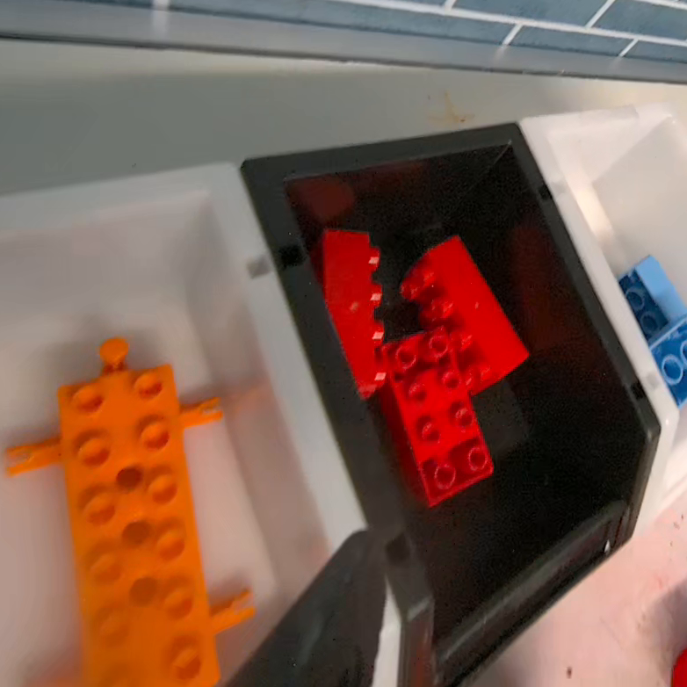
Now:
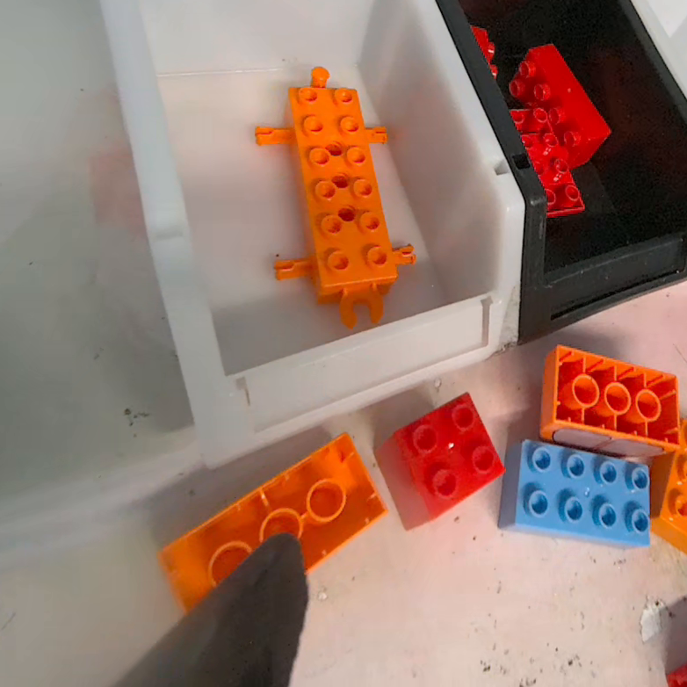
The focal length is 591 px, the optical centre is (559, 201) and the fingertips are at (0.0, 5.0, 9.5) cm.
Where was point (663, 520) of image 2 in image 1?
out of view
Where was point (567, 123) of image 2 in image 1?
[472, 351]
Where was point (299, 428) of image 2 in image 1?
out of view
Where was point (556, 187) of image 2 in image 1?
[456, 456]
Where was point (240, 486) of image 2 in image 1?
out of view
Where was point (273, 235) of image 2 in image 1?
[26, 625]
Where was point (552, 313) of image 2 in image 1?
[445, 682]
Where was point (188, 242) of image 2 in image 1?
out of view
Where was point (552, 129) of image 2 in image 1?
[453, 360]
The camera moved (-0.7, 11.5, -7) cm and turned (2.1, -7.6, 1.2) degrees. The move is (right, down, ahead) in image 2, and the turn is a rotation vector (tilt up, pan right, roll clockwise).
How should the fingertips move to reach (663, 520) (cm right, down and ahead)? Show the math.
In image 1: out of view, so can't triangulate
Depth ≈ 26.3 cm
Right of the camera ≈ 4.7 cm
Down from the camera ≈ 13.3 cm
Offset = (right, down, depth) − fingertips = (4.7, 13.3, 26.3) − (0.0, 5.0, 9.5) = (4.7, 8.3, 16.8) cm
Between the fingers? no
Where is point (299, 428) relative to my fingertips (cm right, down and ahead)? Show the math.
In image 1: out of view, so can't triangulate
Depth ≈ 20.5 cm
Right of the camera ≈ -9.0 cm
Down from the camera ≈ 7.3 cm
Offset = (right, down, depth) − fingertips = (-9.0, 7.3, 20.5) − (0.0, 5.0, 9.5) = (-9.0, 2.3, 11.0) cm
Between the fingers? no
